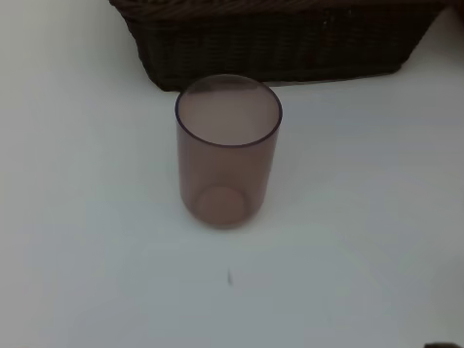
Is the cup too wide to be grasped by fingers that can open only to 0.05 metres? yes
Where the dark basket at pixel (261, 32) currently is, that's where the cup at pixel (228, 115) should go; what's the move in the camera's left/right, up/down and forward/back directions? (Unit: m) right 0.028 metres, up 0.079 metres, forward 0.075 metres
